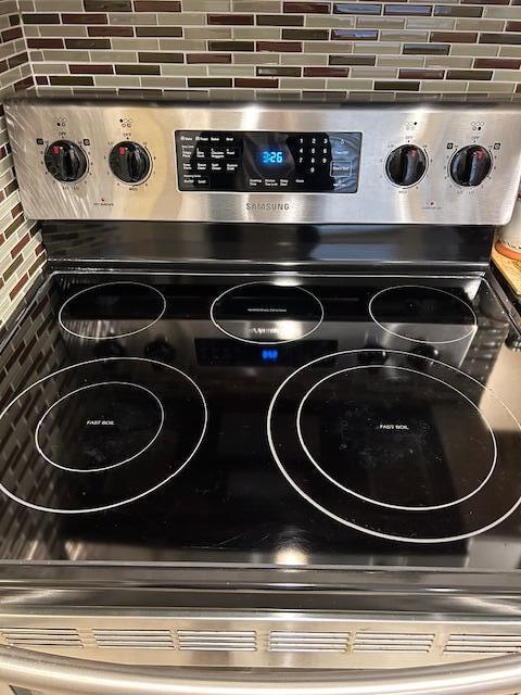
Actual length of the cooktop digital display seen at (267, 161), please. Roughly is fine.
0.3m.
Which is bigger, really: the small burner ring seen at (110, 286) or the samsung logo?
The small burner ring.
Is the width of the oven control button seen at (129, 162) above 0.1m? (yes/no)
No.
